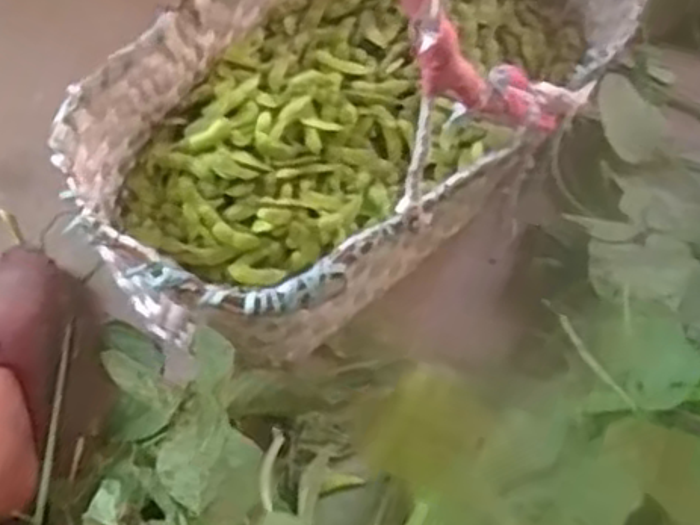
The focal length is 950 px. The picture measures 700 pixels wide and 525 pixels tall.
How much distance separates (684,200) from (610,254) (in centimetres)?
10.5

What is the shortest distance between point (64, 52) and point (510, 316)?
51.6 cm

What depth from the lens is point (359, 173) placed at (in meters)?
0.777

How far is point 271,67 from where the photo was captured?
77.9 cm

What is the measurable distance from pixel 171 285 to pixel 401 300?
0.232 meters

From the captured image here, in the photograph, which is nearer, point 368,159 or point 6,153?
point 368,159

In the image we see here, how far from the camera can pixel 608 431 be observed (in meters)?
0.674

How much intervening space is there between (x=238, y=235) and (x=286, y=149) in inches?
3.06

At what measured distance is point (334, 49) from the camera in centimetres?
80.2

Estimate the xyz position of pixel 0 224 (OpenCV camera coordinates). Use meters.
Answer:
(-0.314, -0.034, 0.828)

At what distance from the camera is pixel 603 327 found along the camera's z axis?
2.344 ft

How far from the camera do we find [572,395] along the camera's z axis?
27.69 inches

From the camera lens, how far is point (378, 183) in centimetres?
78.1

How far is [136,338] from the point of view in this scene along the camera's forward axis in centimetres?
78.7

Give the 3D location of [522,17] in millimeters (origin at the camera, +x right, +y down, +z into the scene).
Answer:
(153, -220, 857)

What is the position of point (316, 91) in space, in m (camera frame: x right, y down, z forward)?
(-0.028, -0.138, 0.758)

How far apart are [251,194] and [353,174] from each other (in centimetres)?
8.8

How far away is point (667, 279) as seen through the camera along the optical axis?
28.65 inches

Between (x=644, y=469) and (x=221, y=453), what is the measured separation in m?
0.281
